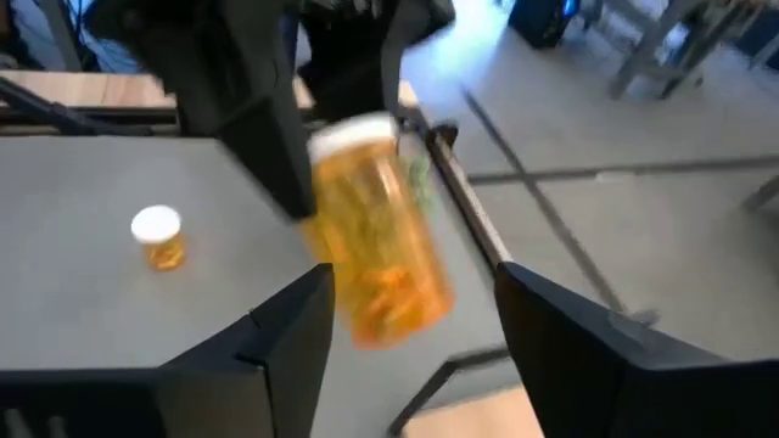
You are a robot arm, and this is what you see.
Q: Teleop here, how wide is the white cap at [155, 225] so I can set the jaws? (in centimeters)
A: 4.7 cm
